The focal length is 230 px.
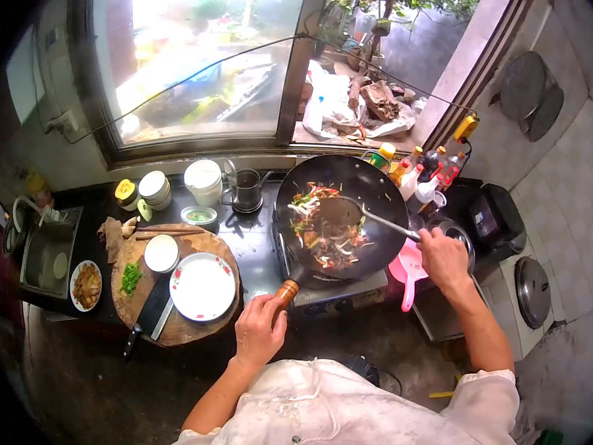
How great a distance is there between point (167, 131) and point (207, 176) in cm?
33.2

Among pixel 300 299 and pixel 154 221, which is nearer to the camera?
pixel 300 299

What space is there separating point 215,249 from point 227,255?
0.04m

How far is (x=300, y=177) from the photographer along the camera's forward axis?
62.2 cm

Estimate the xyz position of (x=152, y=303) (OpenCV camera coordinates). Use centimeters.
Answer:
(-39.5, 21.5, 49.6)

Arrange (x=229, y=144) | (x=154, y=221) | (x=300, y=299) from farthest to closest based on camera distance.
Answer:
(x=154, y=221) → (x=229, y=144) → (x=300, y=299)

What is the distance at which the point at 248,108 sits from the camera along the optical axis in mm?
823

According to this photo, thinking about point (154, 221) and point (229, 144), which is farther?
point (154, 221)

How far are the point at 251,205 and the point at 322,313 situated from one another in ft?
1.34

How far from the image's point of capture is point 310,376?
1.123 ft

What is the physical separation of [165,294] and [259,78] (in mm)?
863

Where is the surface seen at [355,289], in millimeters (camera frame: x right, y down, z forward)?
(157, 183, 584)

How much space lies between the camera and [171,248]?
53.1 centimetres

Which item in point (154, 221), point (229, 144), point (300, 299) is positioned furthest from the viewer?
point (154, 221)

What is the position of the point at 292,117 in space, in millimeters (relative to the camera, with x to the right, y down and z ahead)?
(-20, -339, 681)

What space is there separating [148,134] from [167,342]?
30.04 inches

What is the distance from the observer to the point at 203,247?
23.84 inches

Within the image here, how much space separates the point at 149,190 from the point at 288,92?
533 millimetres

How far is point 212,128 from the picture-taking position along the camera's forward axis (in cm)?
85.6

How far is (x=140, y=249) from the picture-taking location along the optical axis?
1.852 feet

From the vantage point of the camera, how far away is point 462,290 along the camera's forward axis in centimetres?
28.2

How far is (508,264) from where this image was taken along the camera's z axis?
874 mm
